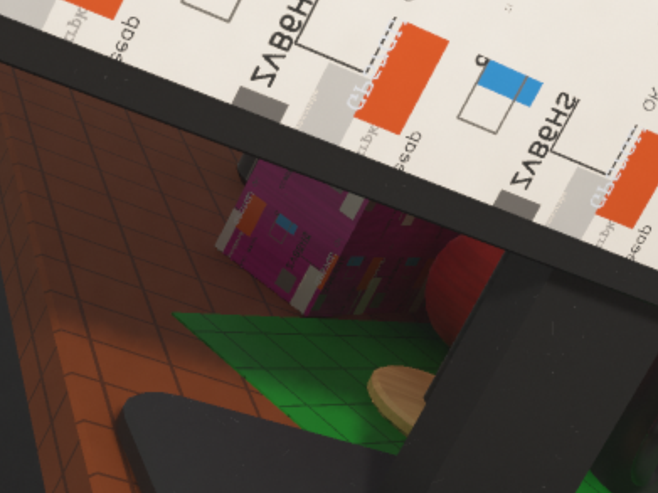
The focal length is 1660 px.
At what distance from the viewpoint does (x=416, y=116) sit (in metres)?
0.466

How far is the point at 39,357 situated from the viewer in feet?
2.046

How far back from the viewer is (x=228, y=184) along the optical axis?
893 millimetres

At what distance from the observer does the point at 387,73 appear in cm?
45.7

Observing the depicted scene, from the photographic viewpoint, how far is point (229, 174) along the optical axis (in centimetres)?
91.2

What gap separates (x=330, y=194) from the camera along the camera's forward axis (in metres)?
0.749

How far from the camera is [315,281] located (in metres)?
0.752

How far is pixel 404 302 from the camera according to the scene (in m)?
0.823
